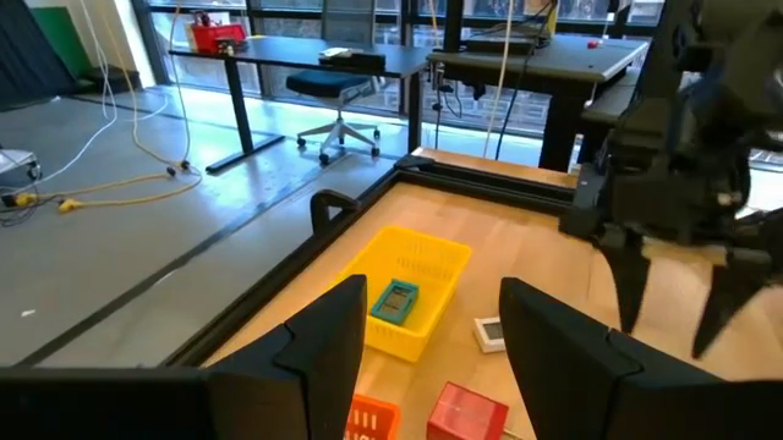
Prompt: Based on this camera view, which vertical direction (down or up) decreases the gripper's distance from the orange bin near [373, 416]?
A. up
B. down
Response: B.

Prompt: Seen from the camera, does the yellow bin near [411, 257] have to move closer or farther to get over to the orange bin near [373, 416]?
A. farther
B. closer
Response: B.

Prompt: Would the gripper need to travel left to come in line with the orange bin near [373, 416], which stays still?
A. Yes
B. No
Response: A.

